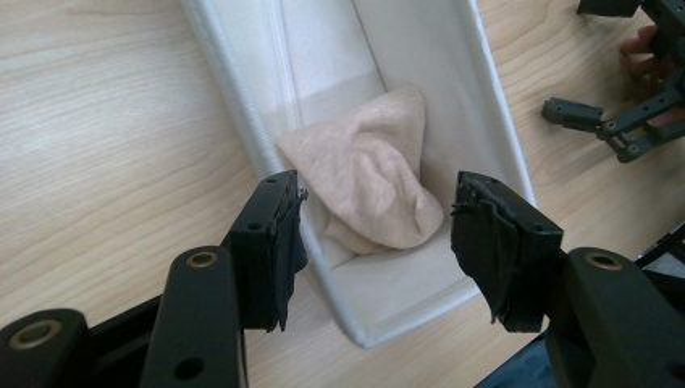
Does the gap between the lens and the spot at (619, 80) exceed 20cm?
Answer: Yes.
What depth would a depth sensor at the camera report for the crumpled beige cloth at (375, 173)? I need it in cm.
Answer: Approximately 19.9cm.
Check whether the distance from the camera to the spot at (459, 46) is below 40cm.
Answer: Yes.
